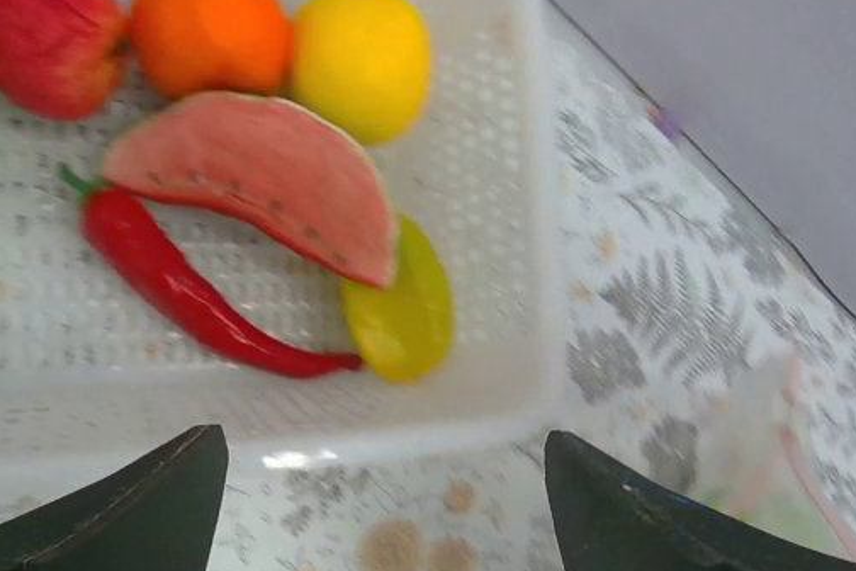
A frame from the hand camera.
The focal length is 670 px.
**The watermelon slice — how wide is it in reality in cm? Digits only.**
6.0

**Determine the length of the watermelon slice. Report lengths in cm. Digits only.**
12.9

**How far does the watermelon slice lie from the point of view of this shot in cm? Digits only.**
31.9

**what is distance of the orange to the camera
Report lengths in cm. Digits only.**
29.4

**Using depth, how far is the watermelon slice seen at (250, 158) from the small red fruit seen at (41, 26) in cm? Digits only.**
9.9

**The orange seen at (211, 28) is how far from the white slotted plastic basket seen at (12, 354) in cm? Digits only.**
17.7

